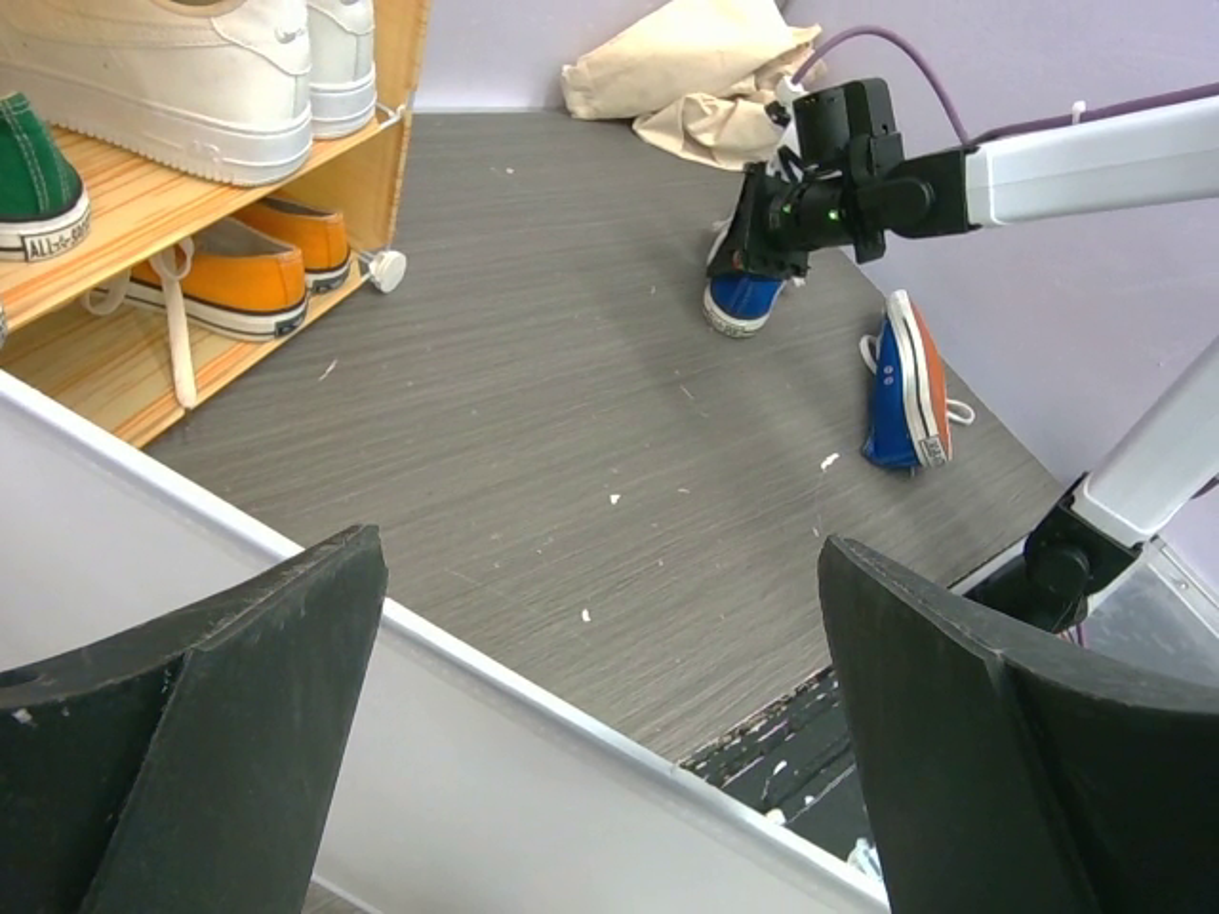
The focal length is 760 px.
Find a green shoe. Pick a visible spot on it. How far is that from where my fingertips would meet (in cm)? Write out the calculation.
Where the fingertips would meet: pixel (598, 545), depth ≈ 14.9 cm
Green shoe: pixel (44, 200), depth ≈ 35.2 cm
Forward = object depth − fingertip depth = 35.2 − 14.9 = 20.3 cm
Right of the fingertips ≈ -26.5 cm
Down from the fingertips ≈ -14.0 cm
Straight-line distance = √(forward² + right² + down²) = √(20.3² + (-26.5)² + (-14.0)²) = 36.2 cm
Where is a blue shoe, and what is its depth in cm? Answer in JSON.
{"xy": [917, 414], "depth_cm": 71.6}
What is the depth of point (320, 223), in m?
0.547
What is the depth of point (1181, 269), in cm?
73.5
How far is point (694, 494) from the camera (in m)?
0.625
